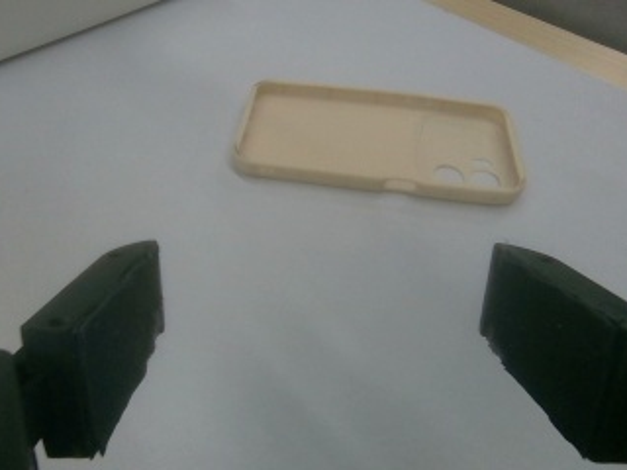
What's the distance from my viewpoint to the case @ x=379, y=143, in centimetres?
26.4 cm

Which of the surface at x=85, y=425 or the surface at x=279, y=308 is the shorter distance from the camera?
the surface at x=85, y=425

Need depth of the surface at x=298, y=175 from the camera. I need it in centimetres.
24.3 cm

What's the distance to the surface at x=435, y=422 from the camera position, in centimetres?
17.2 cm

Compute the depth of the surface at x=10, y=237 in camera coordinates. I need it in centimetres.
20.9 cm

